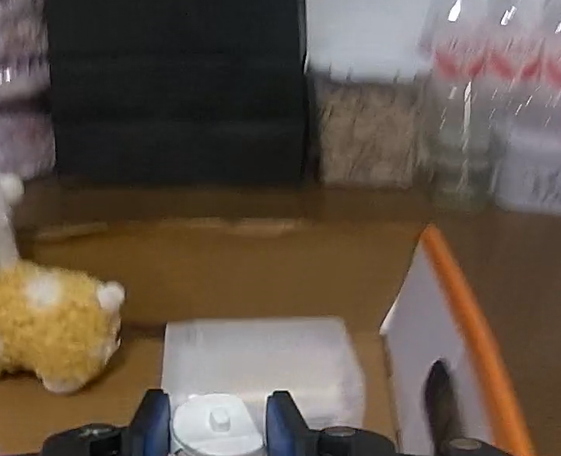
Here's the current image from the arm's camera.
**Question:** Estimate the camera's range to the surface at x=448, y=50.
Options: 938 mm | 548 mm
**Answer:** 548 mm

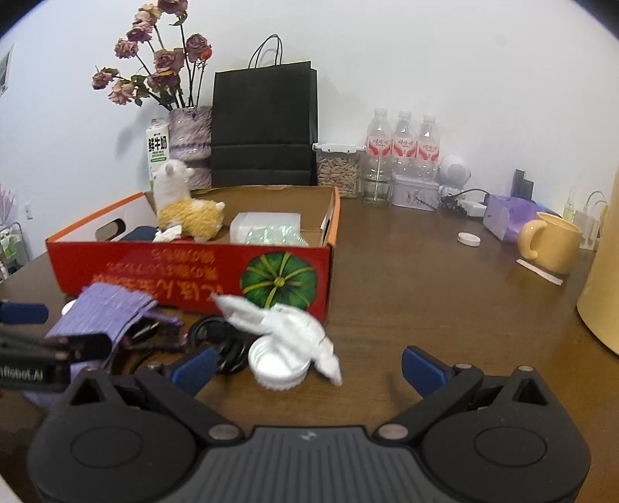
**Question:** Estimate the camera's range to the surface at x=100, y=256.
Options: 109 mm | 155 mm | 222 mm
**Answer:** 222 mm

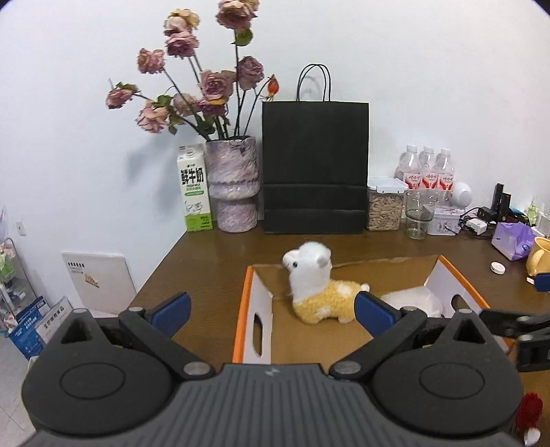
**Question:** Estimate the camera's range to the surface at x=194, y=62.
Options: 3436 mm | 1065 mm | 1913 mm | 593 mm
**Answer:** 593 mm

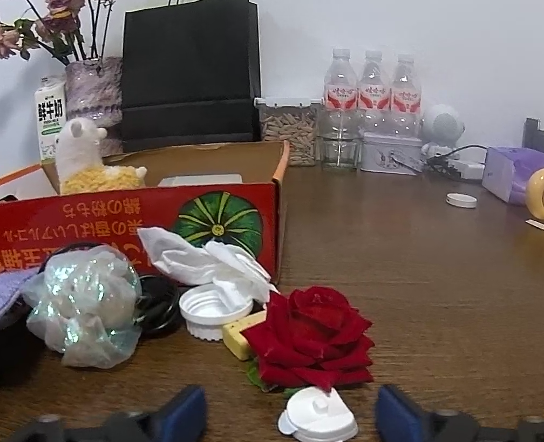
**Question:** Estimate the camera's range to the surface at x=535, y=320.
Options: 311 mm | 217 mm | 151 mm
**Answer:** 217 mm

